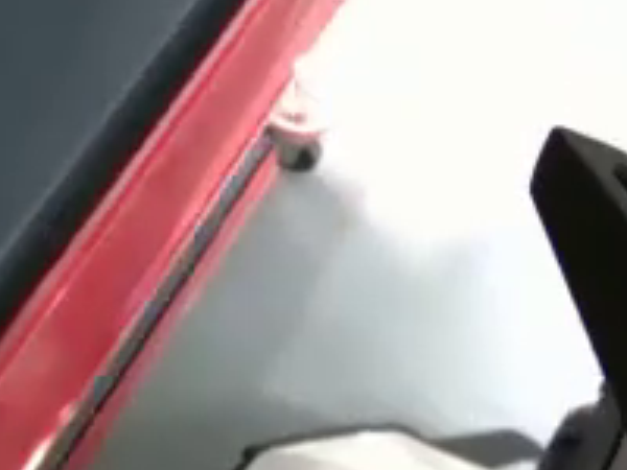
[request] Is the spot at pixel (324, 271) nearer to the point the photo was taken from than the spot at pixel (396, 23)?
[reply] Yes
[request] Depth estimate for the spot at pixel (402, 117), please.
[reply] 1.42 metres
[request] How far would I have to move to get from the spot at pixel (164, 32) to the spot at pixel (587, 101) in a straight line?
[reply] 1.36 metres
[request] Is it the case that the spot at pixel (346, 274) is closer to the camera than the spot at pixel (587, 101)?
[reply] Yes
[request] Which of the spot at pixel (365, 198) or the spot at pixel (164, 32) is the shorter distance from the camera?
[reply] The spot at pixel (164, 32)
